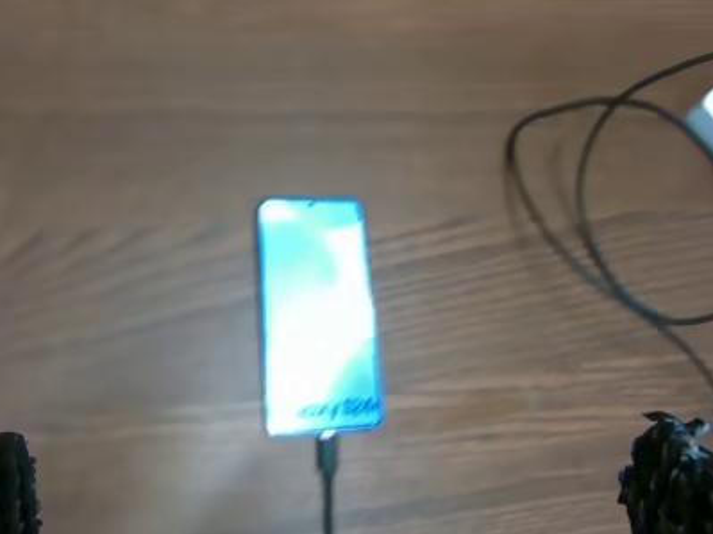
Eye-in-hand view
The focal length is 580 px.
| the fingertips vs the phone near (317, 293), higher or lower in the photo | lower |
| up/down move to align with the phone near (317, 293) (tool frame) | down: 120mm |
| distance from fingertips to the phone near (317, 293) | 295mm |
